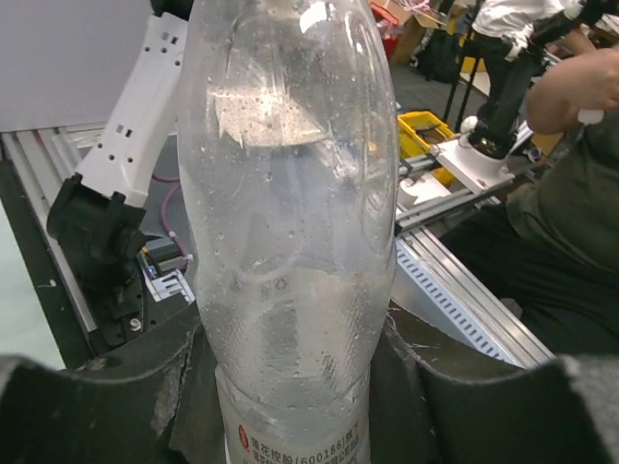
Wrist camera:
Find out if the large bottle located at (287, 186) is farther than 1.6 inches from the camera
Yes
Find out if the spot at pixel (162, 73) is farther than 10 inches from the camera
Yes
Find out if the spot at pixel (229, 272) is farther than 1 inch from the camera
Yes
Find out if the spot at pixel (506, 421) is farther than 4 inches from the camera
No
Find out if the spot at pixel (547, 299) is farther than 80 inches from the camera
No
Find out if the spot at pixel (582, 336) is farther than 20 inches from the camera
Yes
